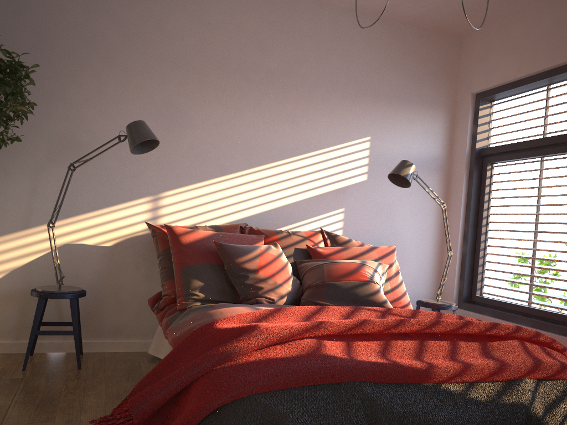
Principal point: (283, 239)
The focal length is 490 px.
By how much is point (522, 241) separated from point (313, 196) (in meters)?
1.73

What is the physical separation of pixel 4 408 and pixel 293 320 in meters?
1.53

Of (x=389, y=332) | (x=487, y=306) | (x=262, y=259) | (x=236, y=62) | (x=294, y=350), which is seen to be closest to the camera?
(x=294, y=350)

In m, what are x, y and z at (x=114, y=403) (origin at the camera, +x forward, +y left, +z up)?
(2.63, 0.91, -0.88)

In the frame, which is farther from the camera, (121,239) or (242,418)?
(121,239)

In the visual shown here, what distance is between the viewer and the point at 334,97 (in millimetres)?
4144

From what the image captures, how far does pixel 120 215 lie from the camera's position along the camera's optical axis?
142 inches

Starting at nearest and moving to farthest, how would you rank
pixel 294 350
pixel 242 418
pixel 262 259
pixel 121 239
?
1. pixel 242 418
2. pixel 294 350
3. pixel 262 259
4. pixel 121 239

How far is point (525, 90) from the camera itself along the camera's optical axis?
13.2ft

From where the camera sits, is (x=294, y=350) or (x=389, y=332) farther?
(x=389, y=332)

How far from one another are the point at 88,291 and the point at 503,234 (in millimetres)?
3361

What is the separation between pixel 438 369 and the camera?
1.94 m

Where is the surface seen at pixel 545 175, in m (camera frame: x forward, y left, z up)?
(3.80, -2.03, 0.49)

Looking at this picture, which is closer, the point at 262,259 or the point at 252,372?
the point at 252,372

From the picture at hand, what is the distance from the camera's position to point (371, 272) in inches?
129

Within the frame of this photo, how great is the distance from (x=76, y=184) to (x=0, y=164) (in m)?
0.49

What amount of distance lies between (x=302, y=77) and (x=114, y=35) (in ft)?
4.83

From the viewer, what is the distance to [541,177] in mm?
3838

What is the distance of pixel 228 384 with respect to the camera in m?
1.70

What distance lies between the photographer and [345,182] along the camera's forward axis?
4215mm

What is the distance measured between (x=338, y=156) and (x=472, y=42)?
1.66m

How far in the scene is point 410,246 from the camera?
14.7ft

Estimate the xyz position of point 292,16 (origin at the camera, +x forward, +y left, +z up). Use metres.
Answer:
(3.99, -0.07, 1.81)
